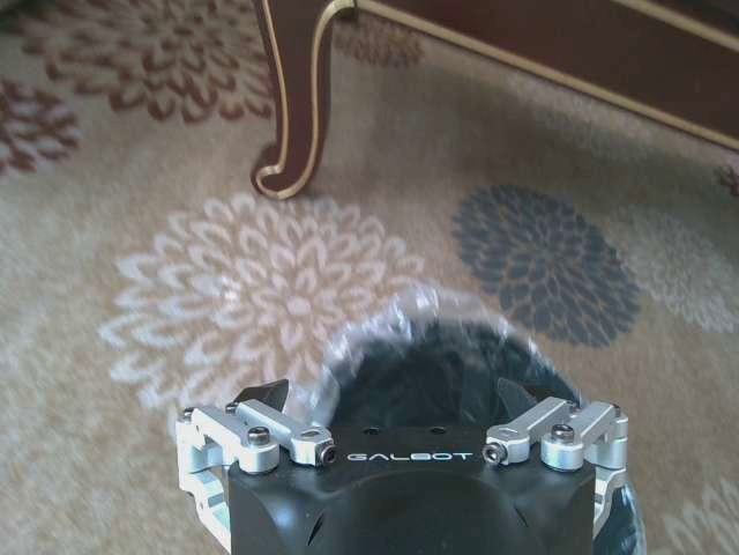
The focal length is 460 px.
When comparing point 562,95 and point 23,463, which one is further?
point 562,95

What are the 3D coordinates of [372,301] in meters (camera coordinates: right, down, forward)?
(0.001, 0.025, 0.649)

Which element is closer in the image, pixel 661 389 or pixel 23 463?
pixel 23 463

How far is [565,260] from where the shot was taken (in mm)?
838

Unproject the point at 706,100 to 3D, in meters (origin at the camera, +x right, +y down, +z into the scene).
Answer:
(0.388, -0.213, 0.524)

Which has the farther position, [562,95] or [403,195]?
[562,95]

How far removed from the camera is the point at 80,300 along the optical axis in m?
0.525

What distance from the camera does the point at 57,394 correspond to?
0.460 m

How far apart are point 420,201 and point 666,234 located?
23.57 inches

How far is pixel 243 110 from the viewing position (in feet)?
2.686

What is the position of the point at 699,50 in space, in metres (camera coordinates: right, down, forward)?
(0.351, -0.249, 0.484)

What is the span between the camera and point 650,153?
1.234 meters

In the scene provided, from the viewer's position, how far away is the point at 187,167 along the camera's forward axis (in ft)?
2.293

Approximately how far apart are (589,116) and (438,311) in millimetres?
1193

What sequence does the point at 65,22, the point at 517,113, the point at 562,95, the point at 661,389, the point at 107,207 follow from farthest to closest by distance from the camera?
1. the point at 562,95
2. the point at 517,113
3. the point at 65,22
4. the point at 661,389
5. the point at 107,207

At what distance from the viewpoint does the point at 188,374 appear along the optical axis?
51.3cm

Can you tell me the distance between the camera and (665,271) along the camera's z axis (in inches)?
35.99

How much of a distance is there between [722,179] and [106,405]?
1548 mm

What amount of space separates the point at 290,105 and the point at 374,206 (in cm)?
23.5

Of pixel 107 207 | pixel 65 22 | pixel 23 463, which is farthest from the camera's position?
pixel 65 22

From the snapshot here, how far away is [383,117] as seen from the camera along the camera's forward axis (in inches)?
37.19

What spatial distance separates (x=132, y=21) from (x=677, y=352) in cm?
117.9

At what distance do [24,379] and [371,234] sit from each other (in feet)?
1.565
